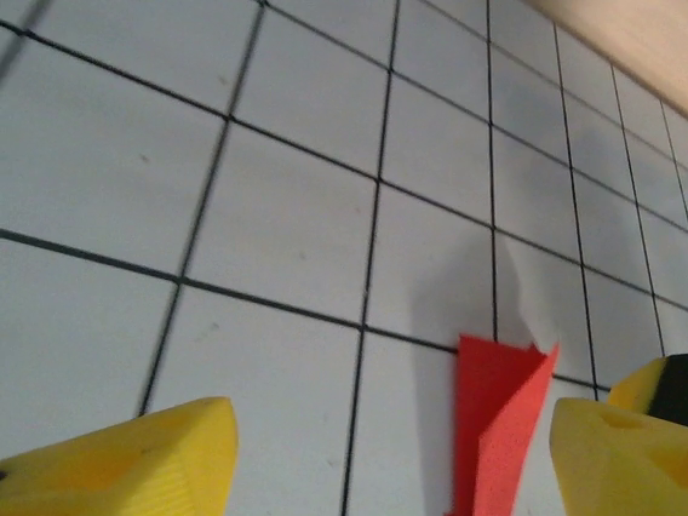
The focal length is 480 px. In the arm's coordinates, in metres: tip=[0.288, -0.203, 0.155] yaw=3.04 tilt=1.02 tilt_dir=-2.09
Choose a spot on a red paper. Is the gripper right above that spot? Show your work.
Red paper: at (502, 383)
Where the gripper would land: (202, 446)
Gap right in the image: about 0.177 m
Gap up in the image: about 0.041 m
Image right, in the arm's axes = (cos(yaw), sin(yaw)) = (cos(3.04), sin(3.04)) = (-0.995, 0.101)
Image up, in the arm's axes = (-sin(yaw), cos(yaw)) = (-0.101, -0.995)
Move = gap right * image right + gap up * image up = 0.177 * (-0.995, 0.101) + 0.041 * (-0.101, -0.995) = (-0.180, -0.023) m
Goal = tip + move = (0.288, -0.203) + (-0.180, -0.023) = (0.108, -0.226) m
Distance to move = sqrt((-0.180)^2 + (-0.023)^2) = 0.181 m
Lined up (within 0.02 m)? 0.181 >= 0.02, so no
